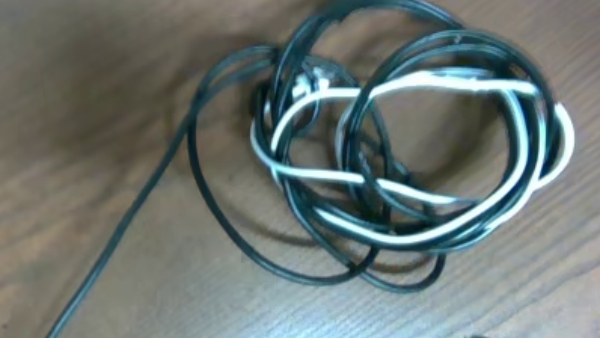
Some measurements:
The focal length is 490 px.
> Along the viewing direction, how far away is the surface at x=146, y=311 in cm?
25.4cm
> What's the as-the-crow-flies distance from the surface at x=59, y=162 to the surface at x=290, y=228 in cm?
13.5cm
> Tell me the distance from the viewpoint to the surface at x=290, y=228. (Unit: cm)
27.1cm
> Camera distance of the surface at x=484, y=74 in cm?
26.9cm
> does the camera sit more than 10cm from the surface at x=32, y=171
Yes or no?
yes
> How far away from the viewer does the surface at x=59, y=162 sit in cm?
26.0cm
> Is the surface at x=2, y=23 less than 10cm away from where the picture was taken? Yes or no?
no
